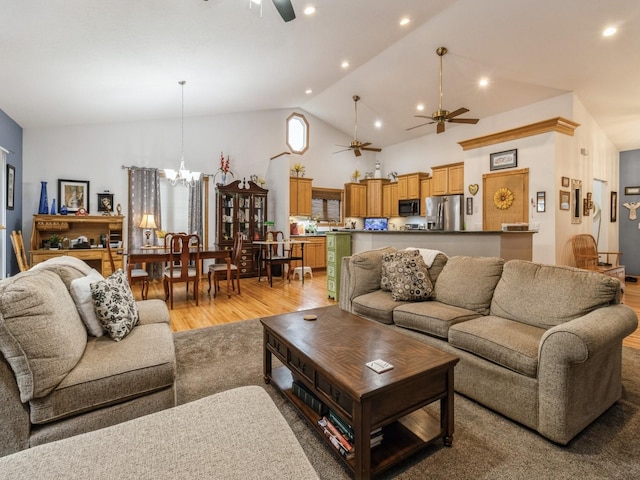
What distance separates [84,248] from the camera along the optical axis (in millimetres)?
5516

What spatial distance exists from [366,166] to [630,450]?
8.29m

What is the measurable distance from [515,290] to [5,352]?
2.95 metres

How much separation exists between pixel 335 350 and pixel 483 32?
492 centimetres

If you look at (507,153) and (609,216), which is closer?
(507,153)

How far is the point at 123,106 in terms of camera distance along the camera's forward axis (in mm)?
5188

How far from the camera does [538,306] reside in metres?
2.24

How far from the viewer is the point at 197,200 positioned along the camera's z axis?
6.81m

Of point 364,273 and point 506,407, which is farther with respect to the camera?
point 364,273

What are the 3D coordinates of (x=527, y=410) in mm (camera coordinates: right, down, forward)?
(1138, 935, 1785)

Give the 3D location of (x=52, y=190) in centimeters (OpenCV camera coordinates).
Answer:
(-454, -84, 553)

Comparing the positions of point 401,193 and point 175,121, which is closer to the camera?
point 175,121

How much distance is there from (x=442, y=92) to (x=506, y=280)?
15.6 ft

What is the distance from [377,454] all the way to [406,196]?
724 cm

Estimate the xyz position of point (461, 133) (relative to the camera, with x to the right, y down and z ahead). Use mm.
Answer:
(3118, -2346, 7172)

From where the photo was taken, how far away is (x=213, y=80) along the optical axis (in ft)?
16.1

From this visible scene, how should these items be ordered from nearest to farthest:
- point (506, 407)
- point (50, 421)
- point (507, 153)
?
point (50, 421) → point (506, 407) → point (507, 153)

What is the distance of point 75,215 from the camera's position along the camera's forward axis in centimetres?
541

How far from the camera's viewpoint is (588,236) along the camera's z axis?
5.80 m

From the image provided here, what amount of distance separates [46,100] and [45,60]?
4.26 ft

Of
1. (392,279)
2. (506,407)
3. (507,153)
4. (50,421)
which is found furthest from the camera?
(507,153)

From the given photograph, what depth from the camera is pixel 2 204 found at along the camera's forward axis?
456cm

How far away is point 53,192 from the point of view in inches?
218
